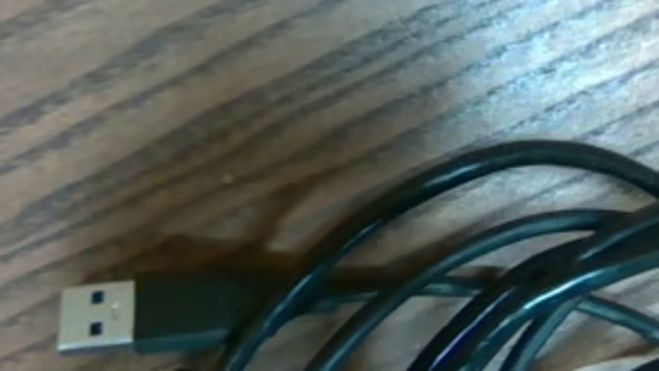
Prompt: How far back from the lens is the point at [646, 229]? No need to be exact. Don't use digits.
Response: Five inches

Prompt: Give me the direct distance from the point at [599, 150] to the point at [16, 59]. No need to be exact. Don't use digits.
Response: Five inches

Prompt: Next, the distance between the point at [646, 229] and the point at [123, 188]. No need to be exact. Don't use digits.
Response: Four inches

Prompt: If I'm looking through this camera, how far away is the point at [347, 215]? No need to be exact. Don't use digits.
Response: Six inches

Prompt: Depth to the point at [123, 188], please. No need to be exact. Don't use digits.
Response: Six inches

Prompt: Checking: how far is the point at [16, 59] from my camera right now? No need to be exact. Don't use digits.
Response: Six inches

